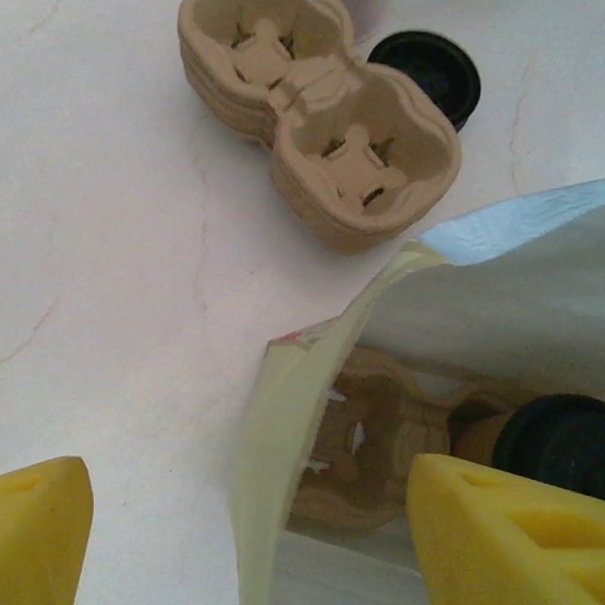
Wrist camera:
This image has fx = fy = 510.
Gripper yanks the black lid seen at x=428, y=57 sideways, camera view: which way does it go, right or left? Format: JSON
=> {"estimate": "left"}
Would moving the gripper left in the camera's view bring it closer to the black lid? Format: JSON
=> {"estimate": "no"}
